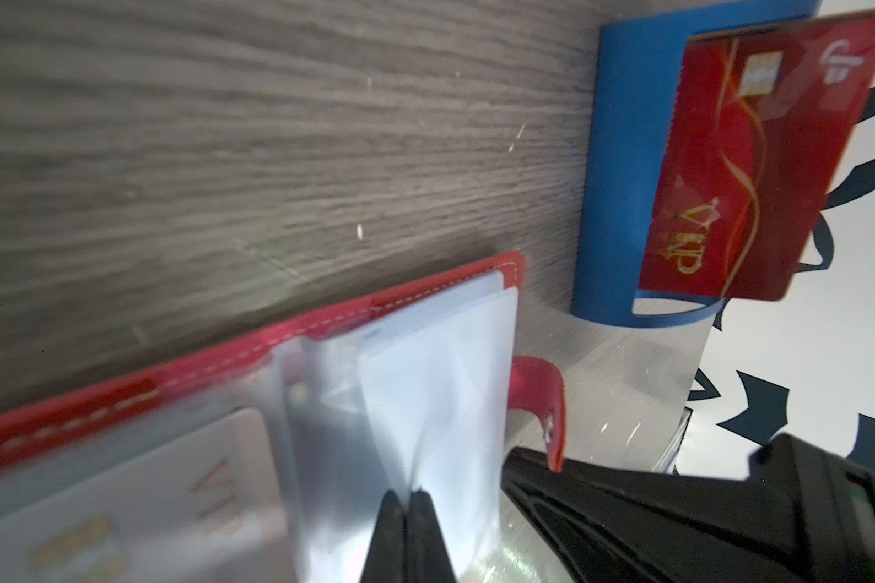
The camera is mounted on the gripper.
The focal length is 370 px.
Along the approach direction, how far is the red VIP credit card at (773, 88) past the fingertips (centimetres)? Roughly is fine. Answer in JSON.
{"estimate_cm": 7}

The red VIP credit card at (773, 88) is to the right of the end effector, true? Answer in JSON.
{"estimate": true}

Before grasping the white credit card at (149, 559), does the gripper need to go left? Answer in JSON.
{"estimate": true}

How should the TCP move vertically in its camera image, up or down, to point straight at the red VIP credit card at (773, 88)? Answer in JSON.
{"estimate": "up"}

